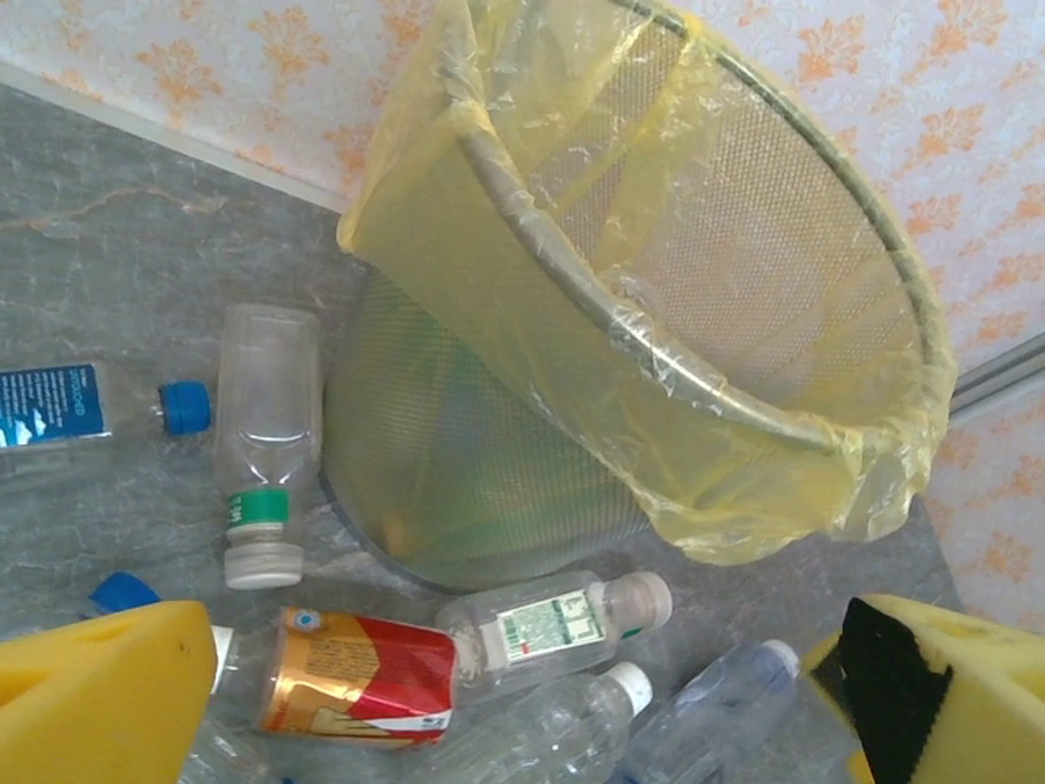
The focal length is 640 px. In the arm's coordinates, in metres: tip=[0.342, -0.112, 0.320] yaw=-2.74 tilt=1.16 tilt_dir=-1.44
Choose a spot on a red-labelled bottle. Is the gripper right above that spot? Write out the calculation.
Red-labelled bottle: at (360, 673)
Spot straight below the gripper: below the picture
Error right in the picture ≈ 0.051 m
Error up in the picture ≈ 0.046 m
Picture right, in the arm's axes = (cos(yaw), sin(yaw)) = (cos(-2.74), sin(-2.74)) = (-0.920, -0.391)
Picture up, in the arm's axes = (-sin(yaw), cos(yaw)) = (0.391, -0.920)
Move = error right × picture right + error up × picture up = 0.051 × (-0.920, -0.391) + 0.046 × (0.391, -0.920) = (-0.029, -0.062) m
Goal = tip + move = (0.342, -0.112) + (-0.029, -0.062) = (0.313, -0.174) m
Distance to move = √((-0.029)² + (-0.062)²) = 0.068 m
Lined up (within 0.02 m)? 0.068 ≥ 0.02, so no
